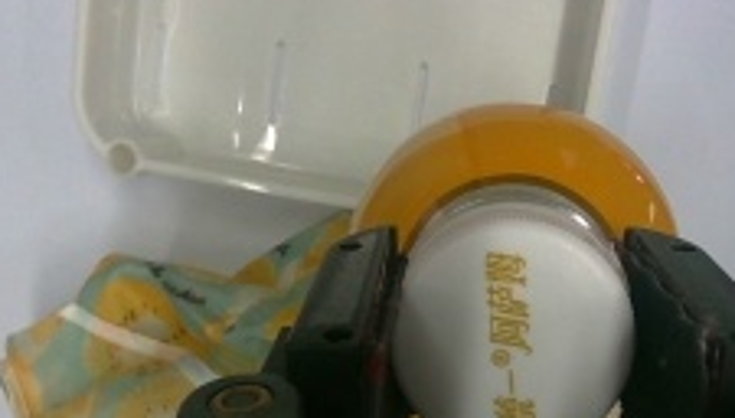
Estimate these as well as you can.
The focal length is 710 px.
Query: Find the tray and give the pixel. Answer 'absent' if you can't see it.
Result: column 243, row 34
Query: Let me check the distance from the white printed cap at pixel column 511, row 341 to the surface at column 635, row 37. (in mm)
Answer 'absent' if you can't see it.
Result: ~238 millimeters
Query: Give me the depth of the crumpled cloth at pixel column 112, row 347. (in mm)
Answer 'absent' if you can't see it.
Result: 293 millimeters from the camera.
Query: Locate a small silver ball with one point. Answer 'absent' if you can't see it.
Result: absent
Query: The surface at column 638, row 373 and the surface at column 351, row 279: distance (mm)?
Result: Somewhere around 40 millimeters.
